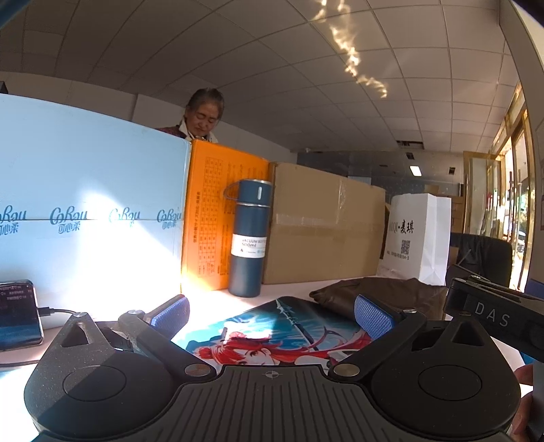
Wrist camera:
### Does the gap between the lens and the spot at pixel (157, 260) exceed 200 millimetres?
Yes

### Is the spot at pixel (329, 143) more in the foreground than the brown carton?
No

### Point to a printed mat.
(272, 333)

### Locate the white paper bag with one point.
(418, 235)

